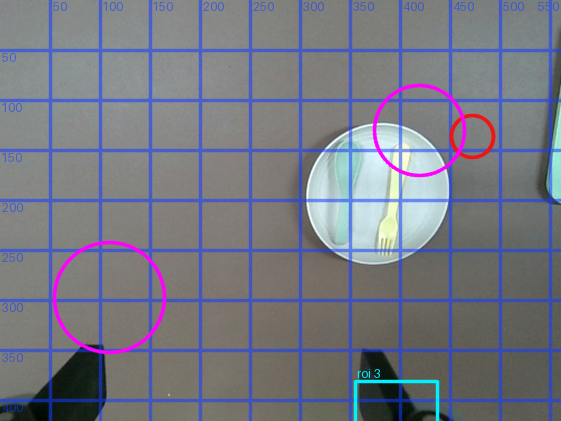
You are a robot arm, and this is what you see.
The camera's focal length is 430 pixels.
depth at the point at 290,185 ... 62 centimetres.
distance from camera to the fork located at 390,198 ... 63 centimetres.
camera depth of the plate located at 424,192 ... 63 centimetres.
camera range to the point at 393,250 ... 64 centimetres.
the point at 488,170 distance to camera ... 63 centimetres.
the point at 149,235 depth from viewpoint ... 63 centimetres.
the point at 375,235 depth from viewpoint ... 64 centimetres.
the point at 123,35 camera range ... 57 centimetres.
